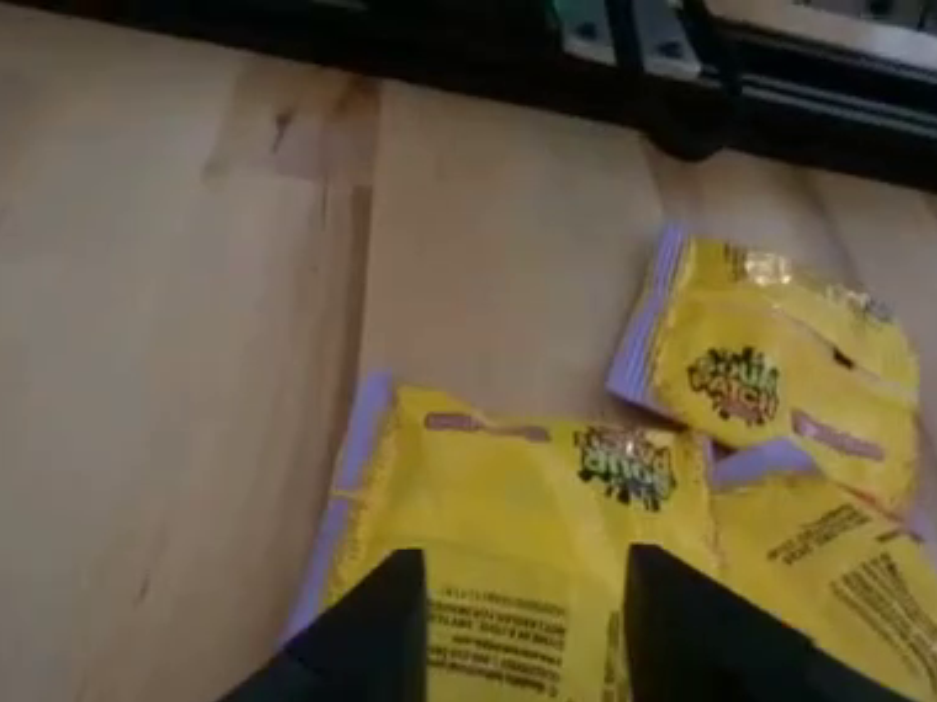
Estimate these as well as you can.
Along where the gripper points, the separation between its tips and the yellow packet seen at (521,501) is 0.04 m.
